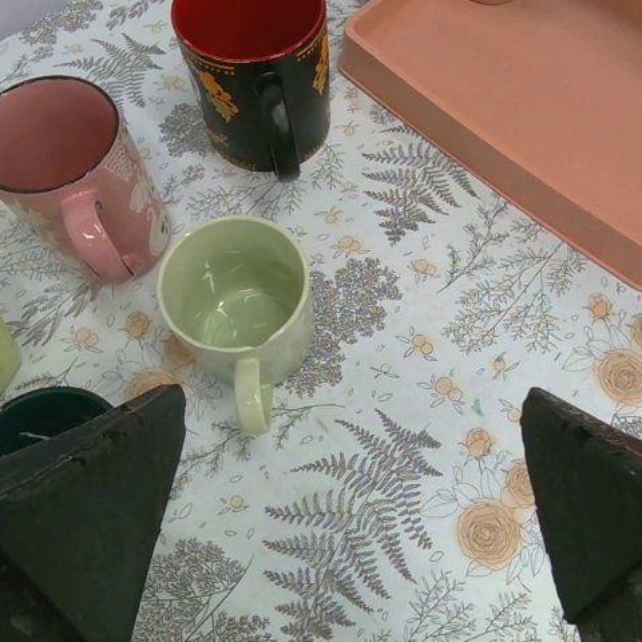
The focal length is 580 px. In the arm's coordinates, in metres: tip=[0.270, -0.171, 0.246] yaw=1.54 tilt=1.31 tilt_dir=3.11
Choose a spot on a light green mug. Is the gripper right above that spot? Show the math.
Light green mug: pixel (236, 301)
Where the gripper would land: (351, 515)
Error right in the image ≈ -0.084 m
Error up in the image ≈ 0.144 m
Image right, in the arm's axes = (cos(yaw), sin(yaw)) = (cos(1.54), sin(1.54)) = (0.031, 1.000)
Image up, in the arm's axes = (-sin(yaw), cos(yaw)) = (-1.000, 0.031)
Move = error right * image right + error up * image up = -0.084 * (0.031, 1.000) + 0.144 * (-1.000, 0.031) = (-0.147, -0.080) m
New position = tip + move = (0.270, -0.171) + (-0.147, -0.080) = (0.123, -0.251) m
Distance to move = sqrt((-0.147)^2 + (-0.080)^2) = 0.167 m
Lined up (within 0.02 m)? 0.167 >= 0.02, so no
